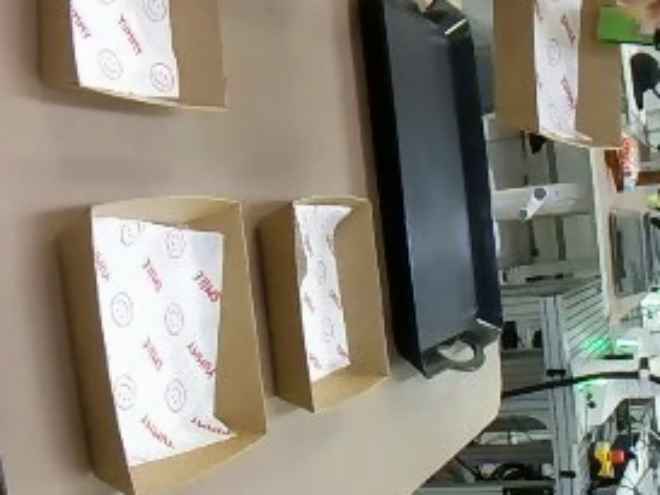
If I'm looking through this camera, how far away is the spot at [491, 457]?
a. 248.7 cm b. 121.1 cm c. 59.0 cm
a
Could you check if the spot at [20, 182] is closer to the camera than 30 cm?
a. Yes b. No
b
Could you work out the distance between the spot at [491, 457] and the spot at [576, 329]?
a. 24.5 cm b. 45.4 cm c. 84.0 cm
b
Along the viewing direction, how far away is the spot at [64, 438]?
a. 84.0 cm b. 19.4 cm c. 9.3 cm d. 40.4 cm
d
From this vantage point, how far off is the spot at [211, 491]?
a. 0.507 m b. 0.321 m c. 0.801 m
a
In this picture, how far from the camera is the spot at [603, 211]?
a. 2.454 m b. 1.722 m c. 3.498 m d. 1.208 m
a
